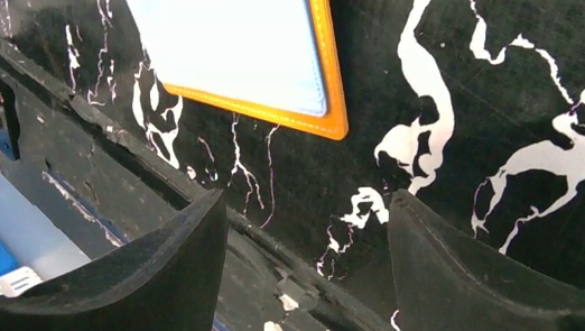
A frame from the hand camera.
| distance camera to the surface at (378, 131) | 0.17 m |
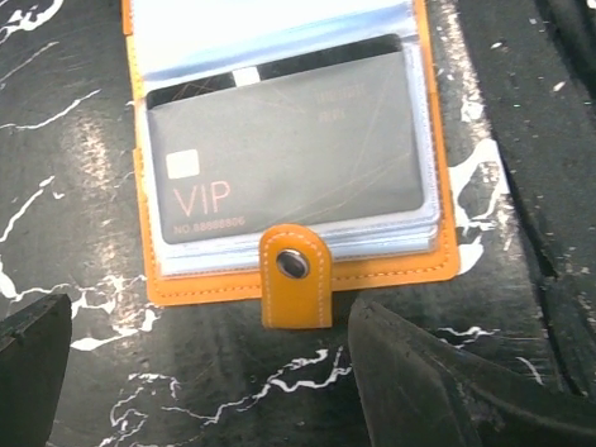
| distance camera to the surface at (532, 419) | 0.07 m |
